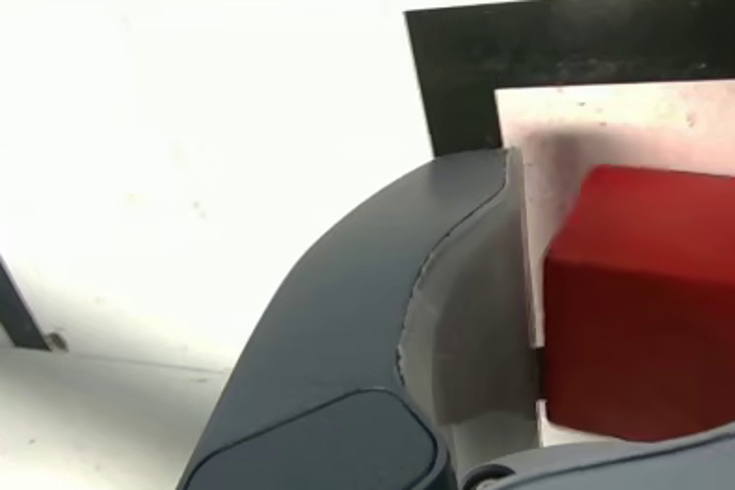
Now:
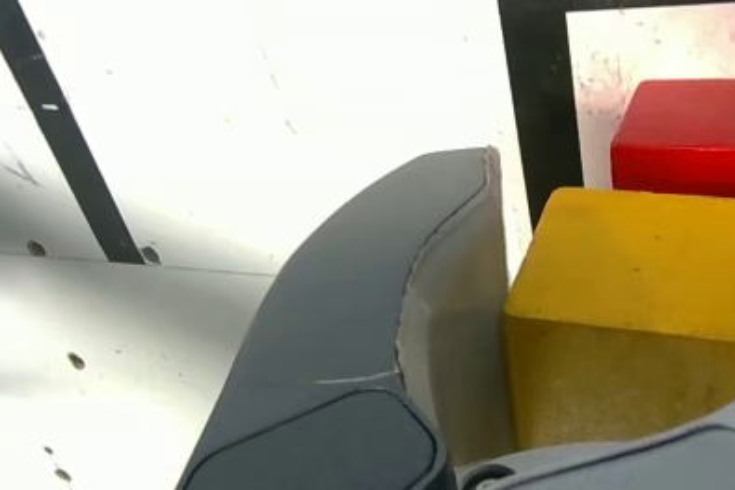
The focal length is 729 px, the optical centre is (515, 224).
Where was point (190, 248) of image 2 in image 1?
[99, 335]
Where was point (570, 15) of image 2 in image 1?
[500, 93]
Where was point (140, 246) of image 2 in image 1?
[45, 332]
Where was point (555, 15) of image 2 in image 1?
[483, 92]
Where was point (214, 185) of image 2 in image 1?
[120, 270]
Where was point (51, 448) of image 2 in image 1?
out of view
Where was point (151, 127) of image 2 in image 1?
[47, 206]
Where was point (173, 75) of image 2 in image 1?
[66, 150]
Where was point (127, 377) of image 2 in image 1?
[44, 468]
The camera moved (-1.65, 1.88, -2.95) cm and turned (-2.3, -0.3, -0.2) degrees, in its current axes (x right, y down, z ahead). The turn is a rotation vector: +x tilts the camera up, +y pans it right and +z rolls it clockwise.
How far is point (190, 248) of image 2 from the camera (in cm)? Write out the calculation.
Match in image 1: (99, 335)
Lens distortion: small
Corrected for the turn = (99, 335) rotated by (2.3, 0.3, 0.2) degrees = (106, 304)
Shift in x = 106 - 190 = -84 px
Pixels from centre = 106 - 515 = -409 px
Depth = (focal length * move right - pixels from centre * move ahead) / shift = (729 * (-1.65) - (-409) * (-2.95)) / (-84) = (-1202.85 - 1206.55) / (-84) = -2409.4 / (-84) = 28.7 cm
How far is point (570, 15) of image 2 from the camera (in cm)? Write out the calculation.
Match in image 1: (500, 93)
Lens distortion: small
Corrected for the turn = (500, 93) rotated by (2.3, 0.3, 0.2) degrees = (504, 63)
Shift in x = 504 - 570 = -66 px
Pixels from centre = 504 - 515 = -11 px
Depth = (focal length * move right - pixels from centre * move ahead) / shift = (729 * (-1.65) - (-11) * (-2.95)) / (-66) = (-1202.85 - 32.45) / (-66) = -1235.3 / (-66) = 18.7 cm
